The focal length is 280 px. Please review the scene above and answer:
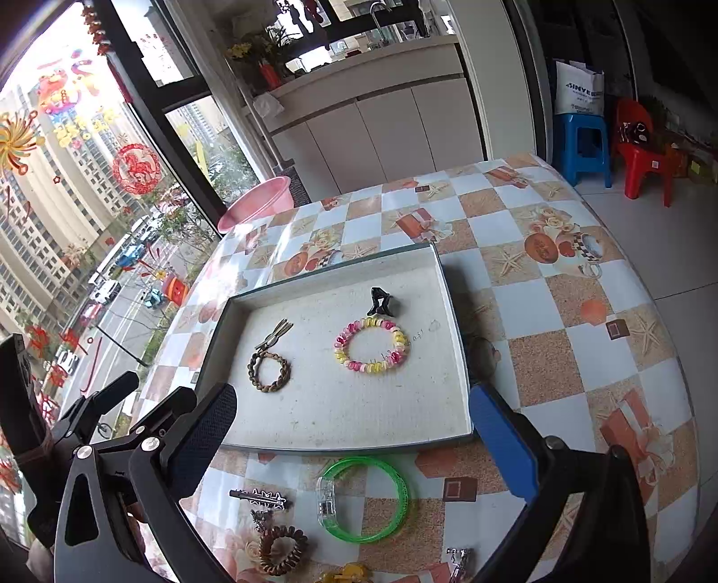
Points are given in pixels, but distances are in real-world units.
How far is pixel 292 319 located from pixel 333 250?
132 millimetres

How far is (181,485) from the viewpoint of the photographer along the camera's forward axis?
0.198 ft

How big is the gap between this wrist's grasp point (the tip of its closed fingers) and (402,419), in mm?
110

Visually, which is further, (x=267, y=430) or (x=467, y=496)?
(x=267, y=430)

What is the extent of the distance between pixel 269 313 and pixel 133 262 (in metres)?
0.858

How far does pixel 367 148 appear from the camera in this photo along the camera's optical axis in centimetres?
132.1

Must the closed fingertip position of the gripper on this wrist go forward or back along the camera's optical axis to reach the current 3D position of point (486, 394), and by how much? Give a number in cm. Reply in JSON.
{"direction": "back", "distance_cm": 3.7}

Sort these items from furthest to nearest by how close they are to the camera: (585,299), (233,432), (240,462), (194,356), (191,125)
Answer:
(191,125) → (194,356) → (233,432) → (240,462) → (585,299)

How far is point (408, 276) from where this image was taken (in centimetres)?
31.6

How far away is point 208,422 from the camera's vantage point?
84 mm

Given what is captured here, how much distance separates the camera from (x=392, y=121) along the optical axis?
1.171 meters

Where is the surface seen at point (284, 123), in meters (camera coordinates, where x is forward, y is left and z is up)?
(1.210, 0.361, 0.980)

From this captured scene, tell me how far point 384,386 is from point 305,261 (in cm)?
25.4

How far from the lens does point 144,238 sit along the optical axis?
0.845 metres

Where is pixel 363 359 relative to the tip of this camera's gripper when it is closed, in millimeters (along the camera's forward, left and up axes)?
(135, -10, -15)

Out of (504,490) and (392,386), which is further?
(392,386)

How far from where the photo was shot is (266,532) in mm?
160

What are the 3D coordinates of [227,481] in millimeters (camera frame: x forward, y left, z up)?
(227, 131, -185)

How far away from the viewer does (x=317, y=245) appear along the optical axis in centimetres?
43.6

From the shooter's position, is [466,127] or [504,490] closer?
[504,490]

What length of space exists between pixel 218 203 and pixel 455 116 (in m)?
1.264

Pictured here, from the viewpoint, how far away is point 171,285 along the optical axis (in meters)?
0.958

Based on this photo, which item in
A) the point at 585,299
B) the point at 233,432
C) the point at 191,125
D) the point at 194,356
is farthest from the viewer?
the point at 191,125

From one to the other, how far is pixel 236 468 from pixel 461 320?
277 millimetres

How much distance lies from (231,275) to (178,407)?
382mm

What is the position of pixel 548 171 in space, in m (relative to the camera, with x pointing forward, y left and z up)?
(0.350, -0.346, 0.237)

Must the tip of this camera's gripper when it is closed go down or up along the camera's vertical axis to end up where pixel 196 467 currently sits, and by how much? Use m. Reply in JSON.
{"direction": "down", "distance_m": 0.018}
